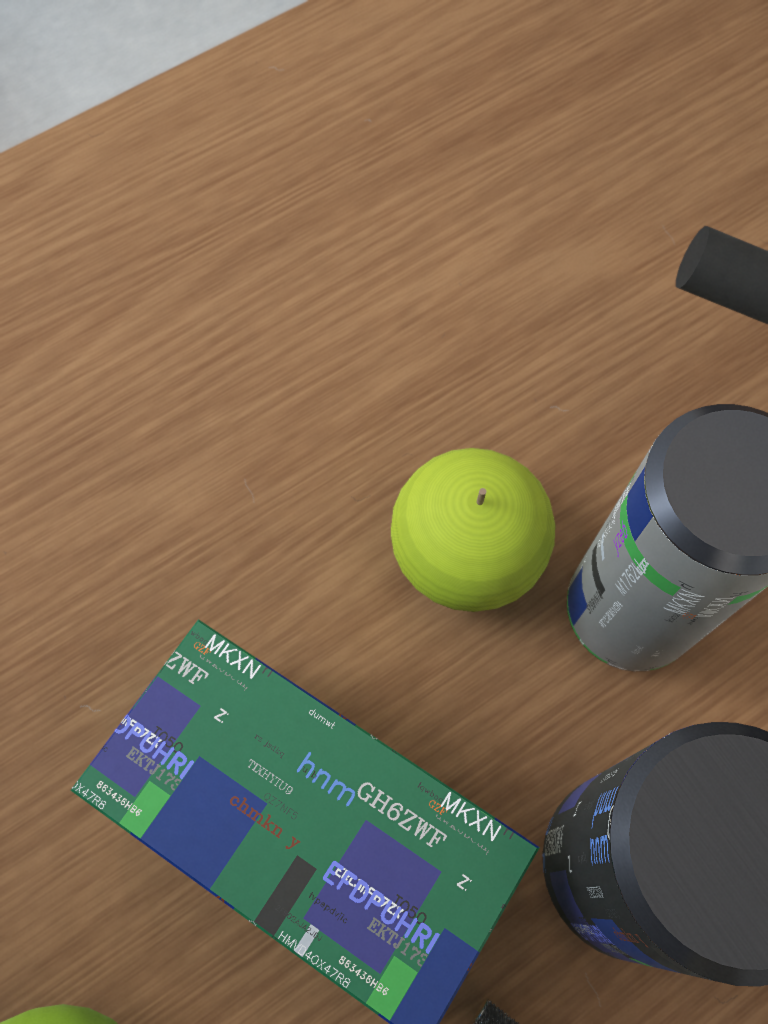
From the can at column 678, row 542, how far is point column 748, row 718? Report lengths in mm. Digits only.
147
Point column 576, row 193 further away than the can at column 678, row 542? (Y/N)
Y
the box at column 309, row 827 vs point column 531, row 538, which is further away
point column 531, row 538
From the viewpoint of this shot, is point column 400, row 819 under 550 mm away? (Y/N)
Y
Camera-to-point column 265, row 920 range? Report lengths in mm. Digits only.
301
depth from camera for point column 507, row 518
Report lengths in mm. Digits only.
364
